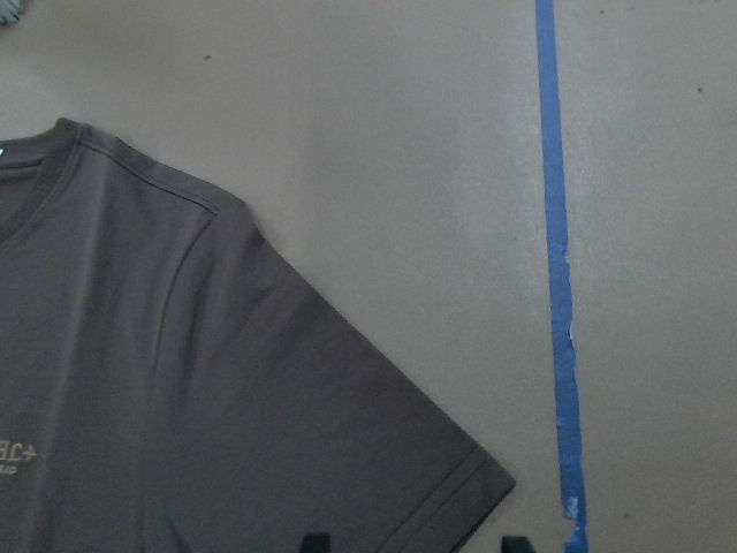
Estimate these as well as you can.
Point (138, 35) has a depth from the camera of 0.37 m.
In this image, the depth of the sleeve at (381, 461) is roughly 0.25 m.
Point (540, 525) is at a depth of 0.23 m.
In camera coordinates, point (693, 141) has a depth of 0.27 m.
